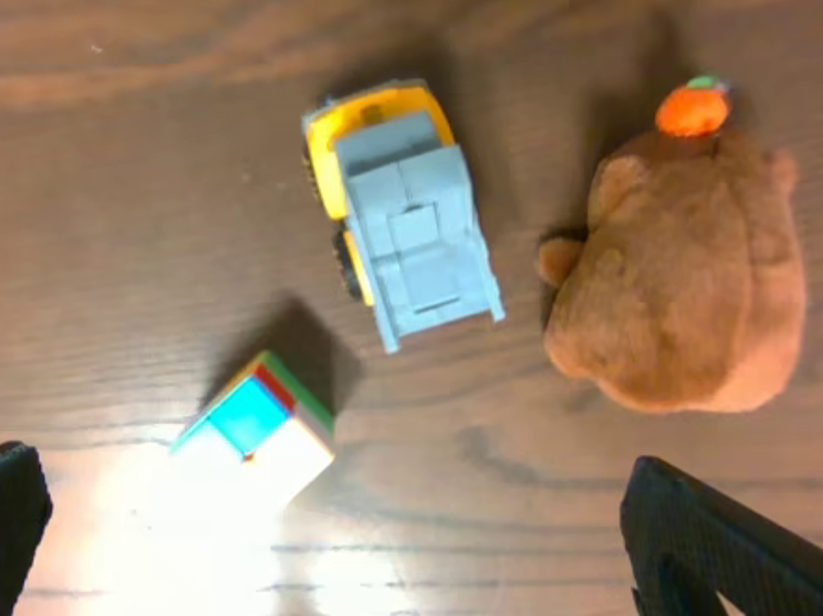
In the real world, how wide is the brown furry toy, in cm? around 9.7 centimetres
